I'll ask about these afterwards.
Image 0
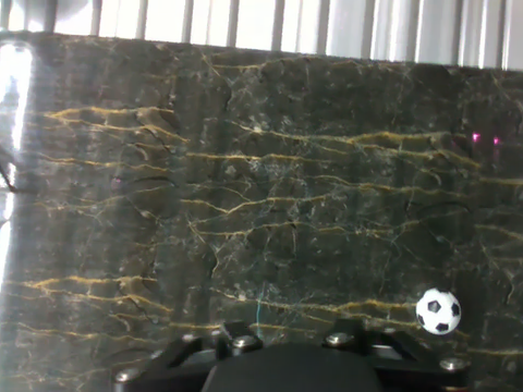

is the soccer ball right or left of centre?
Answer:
right
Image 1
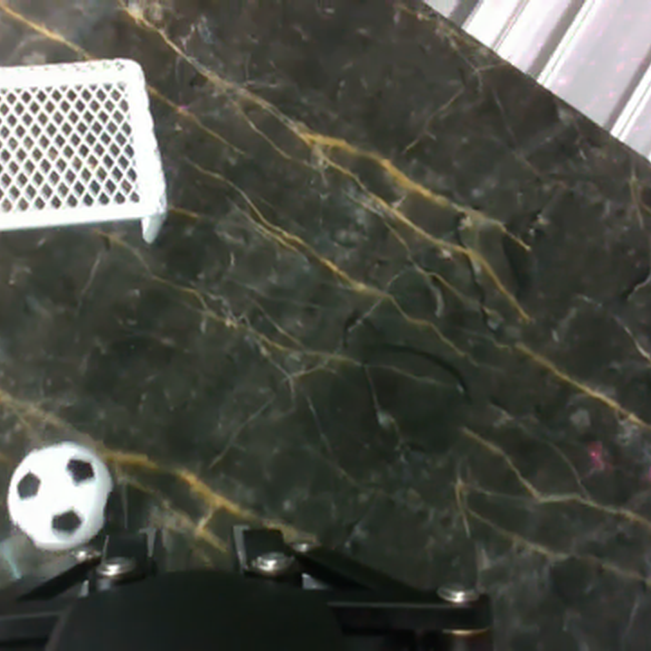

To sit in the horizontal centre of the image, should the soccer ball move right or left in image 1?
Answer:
right
